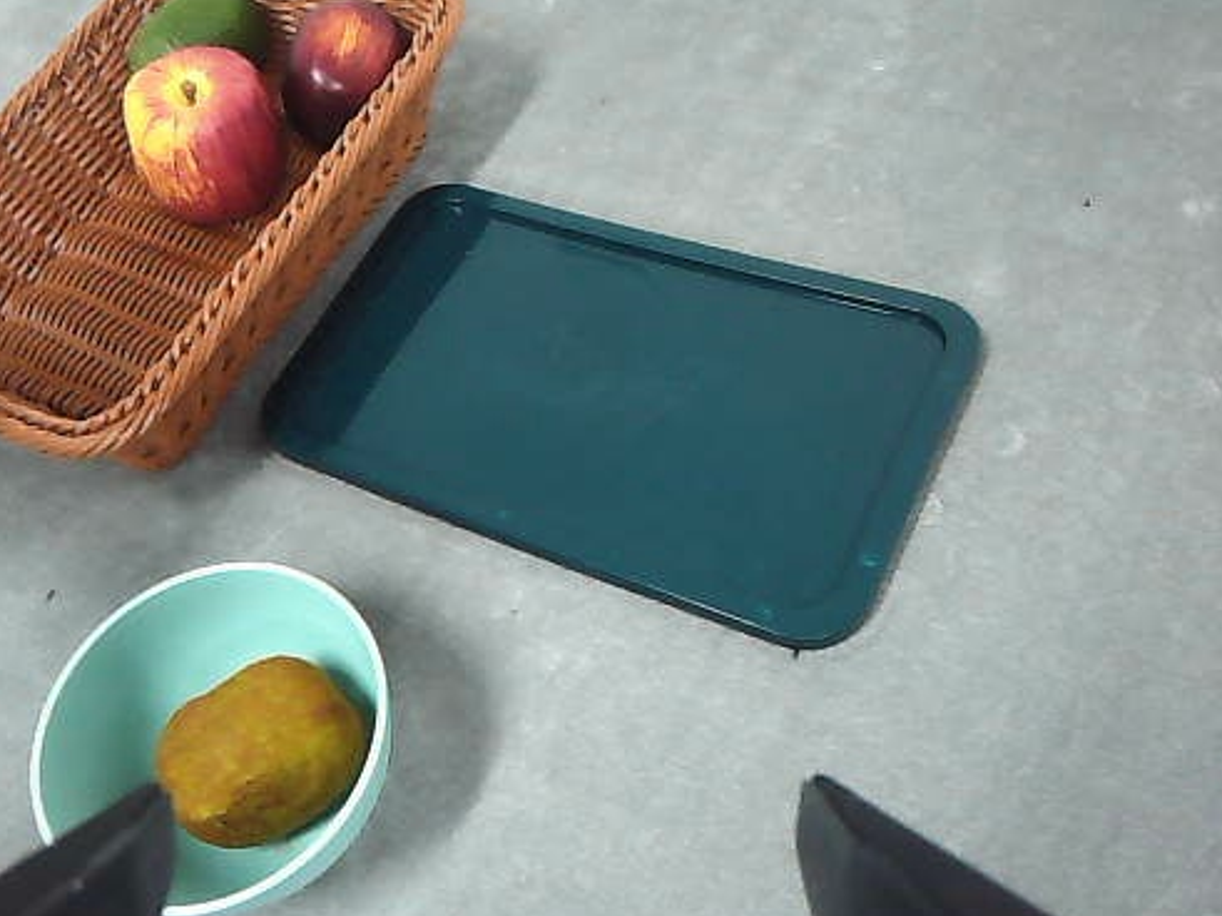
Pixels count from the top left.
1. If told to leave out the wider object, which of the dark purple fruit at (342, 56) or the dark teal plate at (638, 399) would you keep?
the dark purple fruit
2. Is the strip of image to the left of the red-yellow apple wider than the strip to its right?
no
